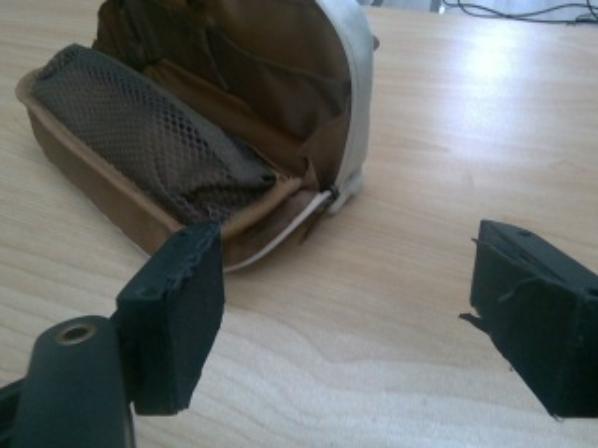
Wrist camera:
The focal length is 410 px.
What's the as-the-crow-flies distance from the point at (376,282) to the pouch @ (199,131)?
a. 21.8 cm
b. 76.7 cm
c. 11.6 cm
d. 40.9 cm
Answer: c
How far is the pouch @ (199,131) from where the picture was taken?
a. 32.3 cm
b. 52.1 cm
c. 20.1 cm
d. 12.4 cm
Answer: c
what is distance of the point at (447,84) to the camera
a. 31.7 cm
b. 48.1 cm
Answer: a
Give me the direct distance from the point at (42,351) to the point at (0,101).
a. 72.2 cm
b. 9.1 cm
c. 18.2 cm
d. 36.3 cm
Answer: d
